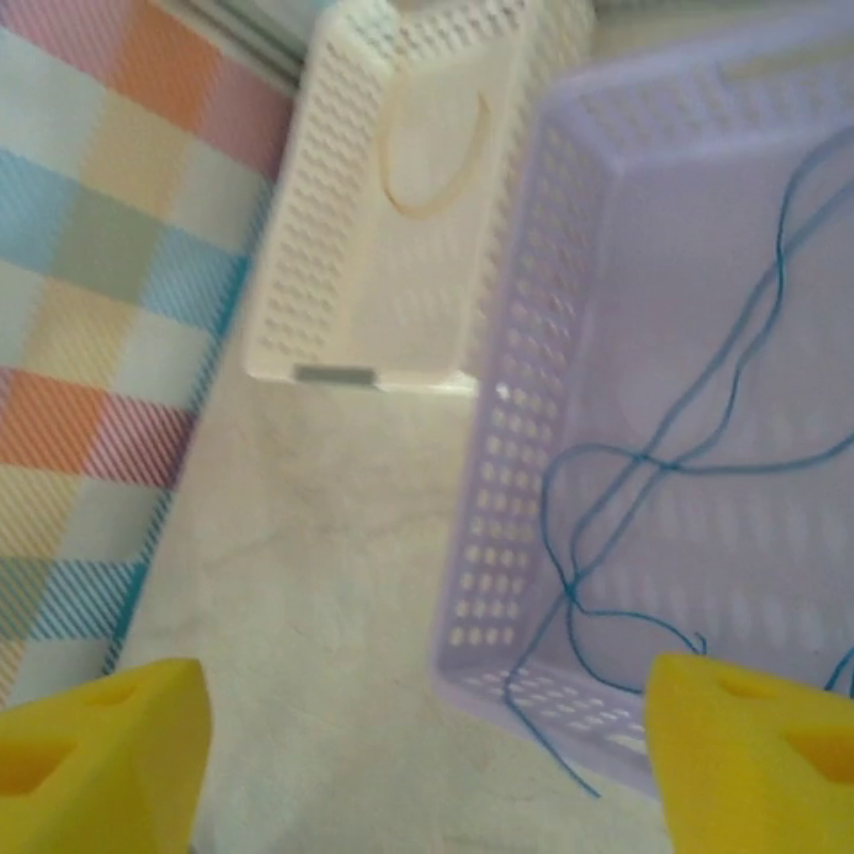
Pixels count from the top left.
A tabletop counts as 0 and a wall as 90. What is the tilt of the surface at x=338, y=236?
88°
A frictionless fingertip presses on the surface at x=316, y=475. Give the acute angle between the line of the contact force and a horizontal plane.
90°
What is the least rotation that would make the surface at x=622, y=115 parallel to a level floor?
87°
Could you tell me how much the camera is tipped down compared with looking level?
48°
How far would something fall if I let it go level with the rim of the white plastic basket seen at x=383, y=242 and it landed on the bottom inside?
81 millimetres
